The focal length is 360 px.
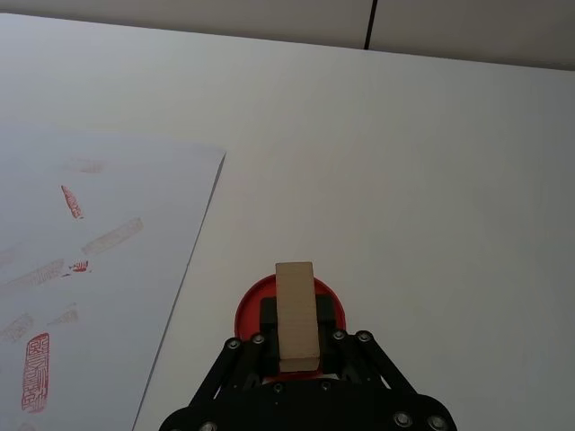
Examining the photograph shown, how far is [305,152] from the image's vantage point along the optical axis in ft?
0.93

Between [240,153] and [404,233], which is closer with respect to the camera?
[404,233]

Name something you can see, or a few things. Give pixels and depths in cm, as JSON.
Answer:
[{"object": "stamp", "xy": [296, 291], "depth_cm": 16.4}]

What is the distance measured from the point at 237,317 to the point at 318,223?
8.7 cm

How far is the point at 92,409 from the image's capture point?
7.52 inches

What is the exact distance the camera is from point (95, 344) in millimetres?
208

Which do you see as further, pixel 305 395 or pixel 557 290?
pixel 557 290

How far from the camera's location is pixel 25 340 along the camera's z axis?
8.23 inches

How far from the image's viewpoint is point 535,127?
296 mm

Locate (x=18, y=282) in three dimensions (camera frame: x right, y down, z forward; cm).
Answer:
(-17.5, 4.3, 22.8)

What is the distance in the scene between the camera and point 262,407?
0.350 ft

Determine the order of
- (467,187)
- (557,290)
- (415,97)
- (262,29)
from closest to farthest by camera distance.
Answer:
(557,290), (467,187), (415,97), (262,29)

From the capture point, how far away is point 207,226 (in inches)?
9.84

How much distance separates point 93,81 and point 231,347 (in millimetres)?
298

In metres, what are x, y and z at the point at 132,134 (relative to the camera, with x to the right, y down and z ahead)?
(-0.128, -0.068, 0.292)

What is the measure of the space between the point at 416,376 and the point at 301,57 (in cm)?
28.8

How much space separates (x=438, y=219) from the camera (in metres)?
0.25

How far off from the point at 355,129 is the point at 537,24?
0.19m
